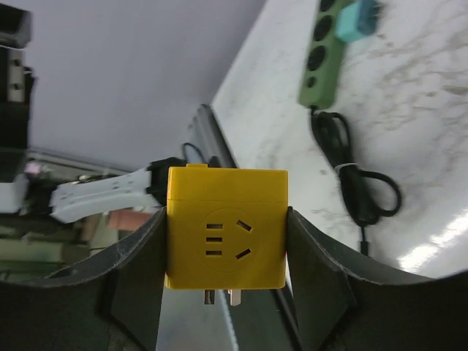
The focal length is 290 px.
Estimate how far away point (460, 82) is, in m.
0.271
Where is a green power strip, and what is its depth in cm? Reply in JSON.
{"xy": [319, 82], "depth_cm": 39.0}
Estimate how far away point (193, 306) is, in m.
0.603
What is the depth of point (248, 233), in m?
0.133
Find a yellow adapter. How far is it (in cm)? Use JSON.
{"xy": [227, 212], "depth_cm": 13.4}
